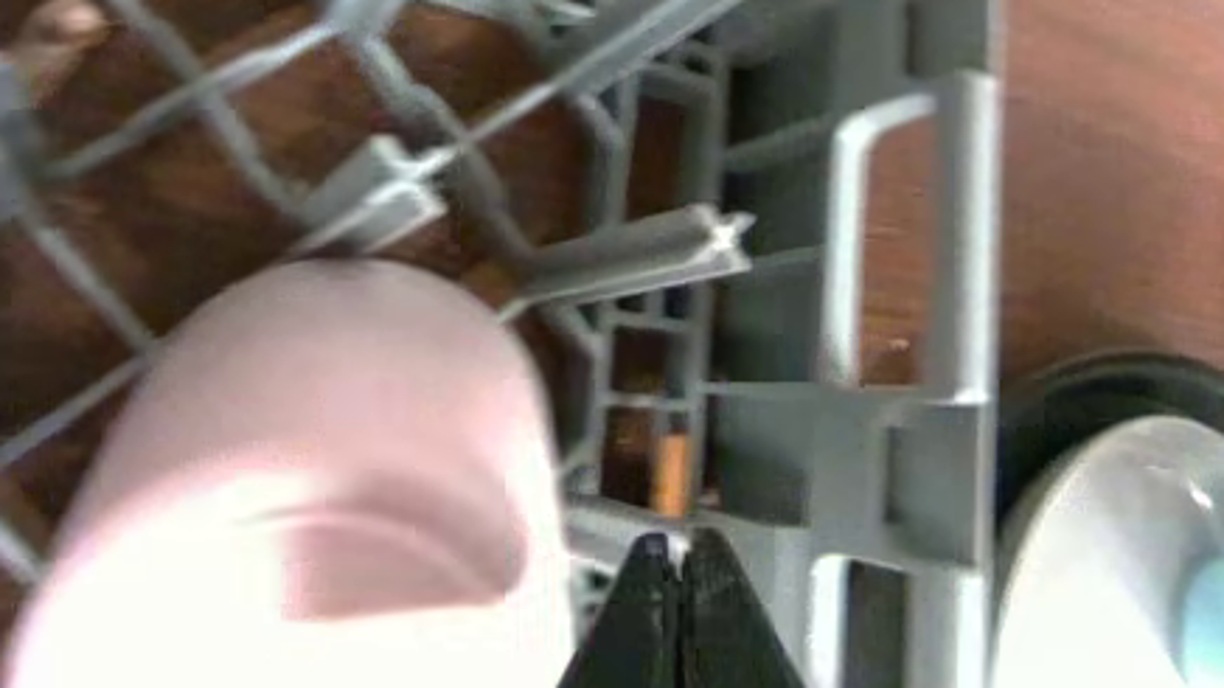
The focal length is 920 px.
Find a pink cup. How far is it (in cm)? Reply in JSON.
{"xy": [321, 484], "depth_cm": 10.0}
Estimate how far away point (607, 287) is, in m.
0.19
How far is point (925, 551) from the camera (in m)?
0.18
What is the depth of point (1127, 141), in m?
0.38
